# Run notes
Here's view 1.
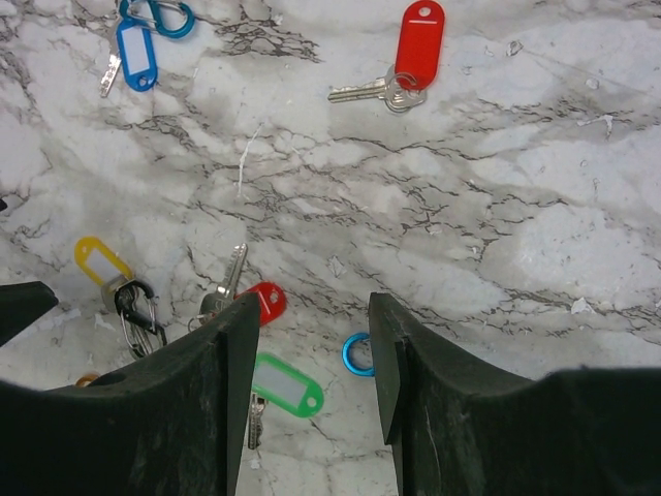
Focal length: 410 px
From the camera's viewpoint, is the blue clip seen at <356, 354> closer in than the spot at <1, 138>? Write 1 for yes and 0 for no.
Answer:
1
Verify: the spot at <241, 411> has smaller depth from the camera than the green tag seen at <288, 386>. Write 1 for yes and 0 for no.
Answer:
1
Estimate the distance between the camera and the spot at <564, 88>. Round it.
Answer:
About 20 centimetres.
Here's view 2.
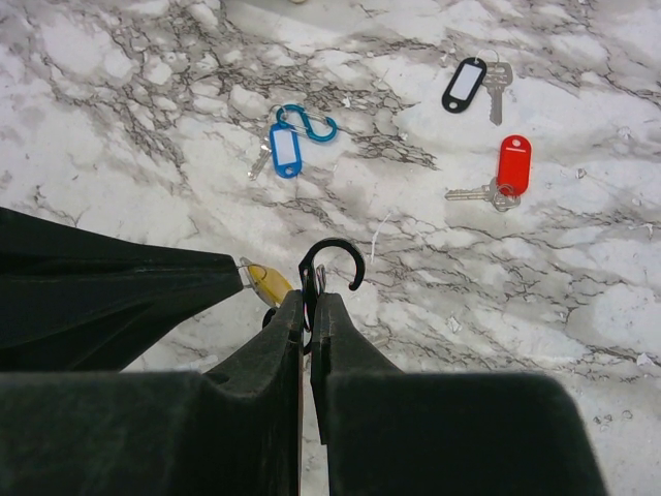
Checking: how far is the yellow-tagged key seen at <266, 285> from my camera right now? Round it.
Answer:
About 18 centimetres.
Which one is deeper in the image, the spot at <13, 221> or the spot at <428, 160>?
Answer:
The spot at <428, 160>, it's more distant.
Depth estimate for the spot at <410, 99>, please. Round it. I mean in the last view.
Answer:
Around 32 centimetres.
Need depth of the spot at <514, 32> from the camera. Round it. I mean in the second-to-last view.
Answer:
That's 21 centimetres.
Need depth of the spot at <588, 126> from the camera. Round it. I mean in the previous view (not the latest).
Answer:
It's 20 centimetres away.
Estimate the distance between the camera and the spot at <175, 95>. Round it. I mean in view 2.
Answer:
Maybe 35 centimetres.
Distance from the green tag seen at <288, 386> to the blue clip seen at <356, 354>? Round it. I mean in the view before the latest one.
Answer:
I get 4 centimetres.
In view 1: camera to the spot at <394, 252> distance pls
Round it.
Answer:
Estimated at 22 centimetres.
